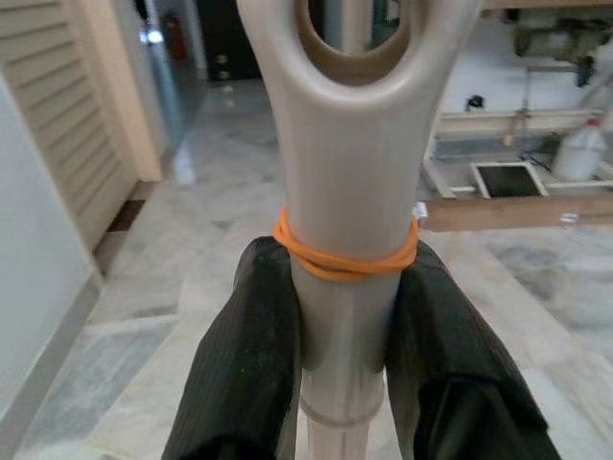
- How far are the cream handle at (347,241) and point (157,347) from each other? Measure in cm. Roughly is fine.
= 108
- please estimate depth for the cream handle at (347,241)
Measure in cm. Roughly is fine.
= 6
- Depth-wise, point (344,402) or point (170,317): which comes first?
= point (344,402)
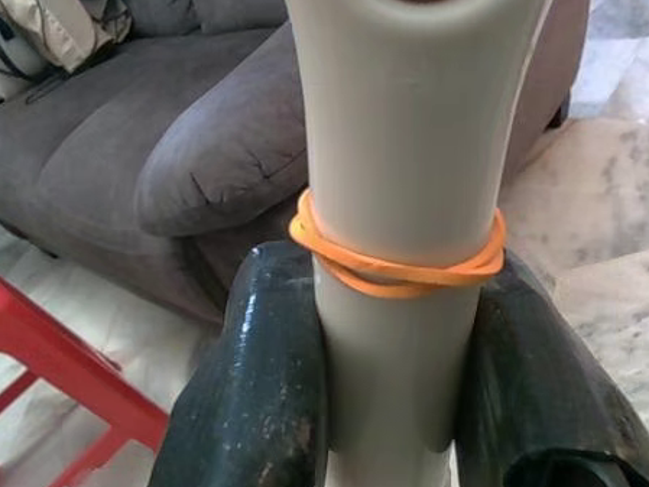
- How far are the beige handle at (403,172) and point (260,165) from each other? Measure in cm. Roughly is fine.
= 56
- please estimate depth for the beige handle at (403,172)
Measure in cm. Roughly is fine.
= 6
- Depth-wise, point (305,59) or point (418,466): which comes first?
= point (305,59)
